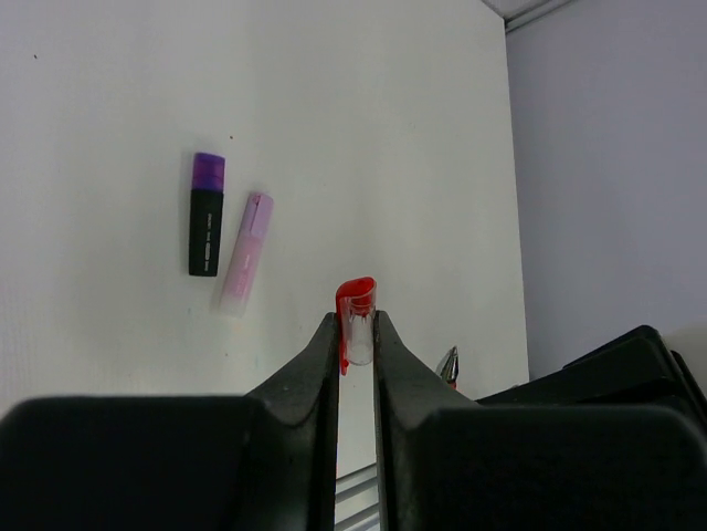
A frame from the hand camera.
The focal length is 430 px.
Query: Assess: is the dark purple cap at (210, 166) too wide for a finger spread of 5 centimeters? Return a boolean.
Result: false
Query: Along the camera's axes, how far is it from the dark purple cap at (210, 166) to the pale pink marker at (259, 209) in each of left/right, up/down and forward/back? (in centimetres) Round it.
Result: 4 right, 3 down and 3 forward
